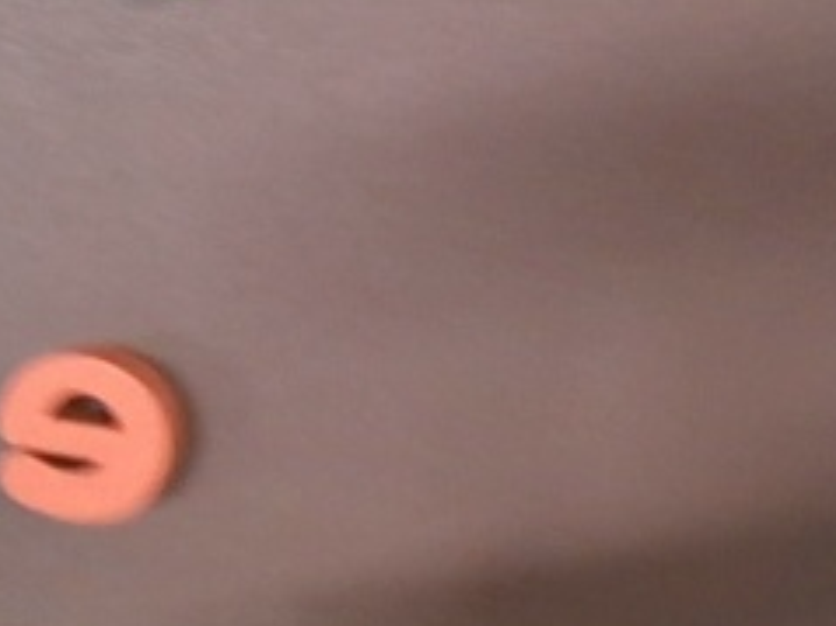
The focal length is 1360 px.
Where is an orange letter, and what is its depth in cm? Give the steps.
Position in the image: (85, 421)
Edges: (1, 435), (183, 435)
Span in pixels = 183 − 1 = 182 px
Real span ≈ 2.7 cm
Depth = focal length × real span ÷ span in pixels = 1360 × 2.7 ÷ 182 = 20.2 cm
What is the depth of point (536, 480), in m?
0.20
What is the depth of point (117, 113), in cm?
19.6
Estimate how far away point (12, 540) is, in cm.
20.9
